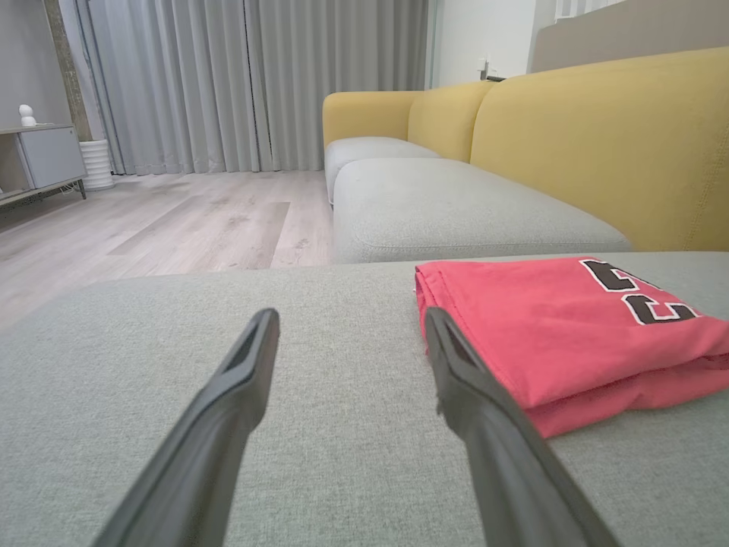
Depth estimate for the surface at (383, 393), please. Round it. 24 centimetres
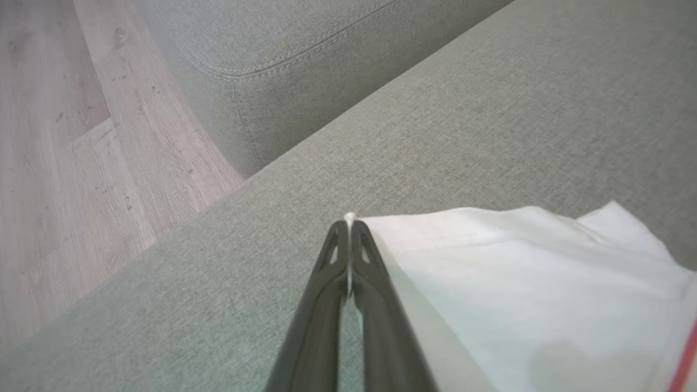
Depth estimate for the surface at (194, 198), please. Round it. 58 centimetres
